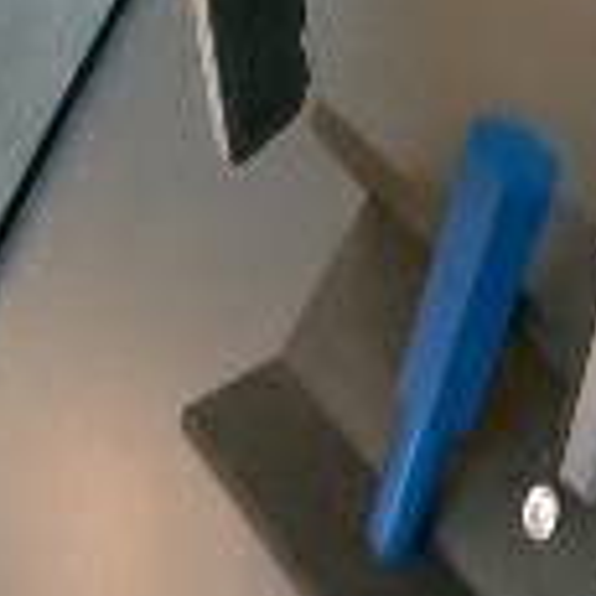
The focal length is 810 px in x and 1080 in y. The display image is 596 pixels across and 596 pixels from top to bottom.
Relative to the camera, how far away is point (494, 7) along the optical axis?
273mm

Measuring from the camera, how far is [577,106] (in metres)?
0.25

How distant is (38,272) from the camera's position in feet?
1.18

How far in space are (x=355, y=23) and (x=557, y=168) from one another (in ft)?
0.47

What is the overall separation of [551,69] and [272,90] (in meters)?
0.13

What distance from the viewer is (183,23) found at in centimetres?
34.5

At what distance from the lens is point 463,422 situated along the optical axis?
0.650 feet

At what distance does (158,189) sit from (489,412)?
159mm

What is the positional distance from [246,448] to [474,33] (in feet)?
0.42

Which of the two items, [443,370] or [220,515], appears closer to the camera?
[443,370]

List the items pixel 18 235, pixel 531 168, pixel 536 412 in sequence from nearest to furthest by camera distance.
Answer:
pixel 531 168 < pixel 536 412 < pixel 18 235

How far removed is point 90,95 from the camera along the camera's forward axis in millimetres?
364

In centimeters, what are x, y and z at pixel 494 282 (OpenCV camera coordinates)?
(4.3, -0.3, 17.6)

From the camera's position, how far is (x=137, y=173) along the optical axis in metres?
0.34

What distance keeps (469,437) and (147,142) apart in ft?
0.56

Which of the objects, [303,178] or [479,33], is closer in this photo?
[479,33]

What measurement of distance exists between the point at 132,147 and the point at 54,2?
5.7cm

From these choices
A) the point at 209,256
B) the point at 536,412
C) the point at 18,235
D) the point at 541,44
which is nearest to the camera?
the point at 536,412

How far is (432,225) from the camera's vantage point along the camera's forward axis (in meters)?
0.21

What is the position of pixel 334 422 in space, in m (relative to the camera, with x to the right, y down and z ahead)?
(0.012, 0.031, 0.262)

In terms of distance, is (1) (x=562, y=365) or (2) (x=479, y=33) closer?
(1) (x=562, y=365)

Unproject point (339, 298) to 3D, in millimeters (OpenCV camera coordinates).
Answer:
(14, 0, 271)

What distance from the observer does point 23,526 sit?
1.094 ft
